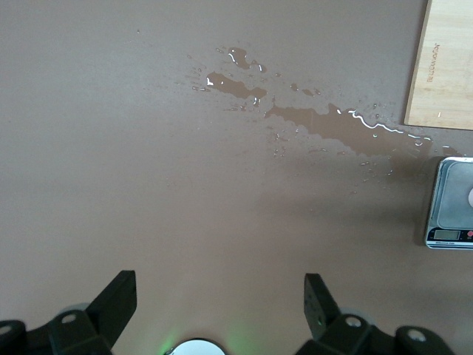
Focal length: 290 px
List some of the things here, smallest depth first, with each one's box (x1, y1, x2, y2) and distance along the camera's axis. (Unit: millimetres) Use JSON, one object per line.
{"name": "wooden cutting board", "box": [405, 0, 473, 129], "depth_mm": 562}
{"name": "digital kitchen scale", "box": [426, 157, 473, 249], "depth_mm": 593}

